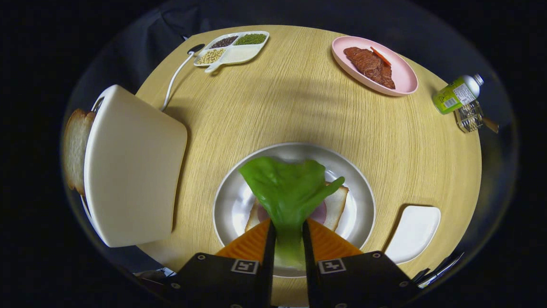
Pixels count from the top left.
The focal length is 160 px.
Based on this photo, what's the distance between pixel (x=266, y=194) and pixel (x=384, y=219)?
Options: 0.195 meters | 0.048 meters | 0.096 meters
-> 0.195 meters
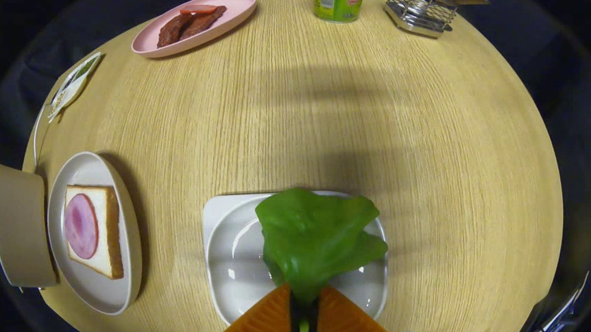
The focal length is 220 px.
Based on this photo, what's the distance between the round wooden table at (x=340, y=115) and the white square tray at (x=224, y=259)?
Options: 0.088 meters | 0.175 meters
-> 0.175 meters
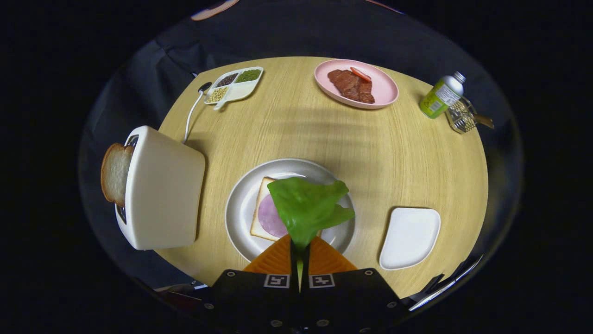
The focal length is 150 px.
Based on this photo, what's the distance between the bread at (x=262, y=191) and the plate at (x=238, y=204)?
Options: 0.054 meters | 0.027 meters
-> 0.054 meters
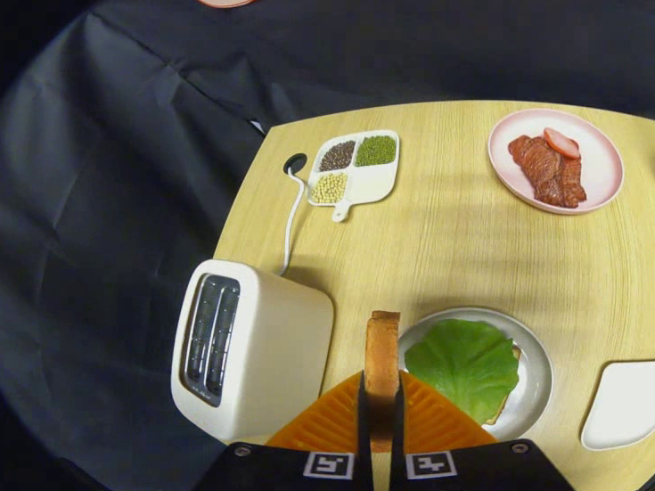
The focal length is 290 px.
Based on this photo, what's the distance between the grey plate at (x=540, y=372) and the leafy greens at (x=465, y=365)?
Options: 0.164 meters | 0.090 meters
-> 0.090 meters
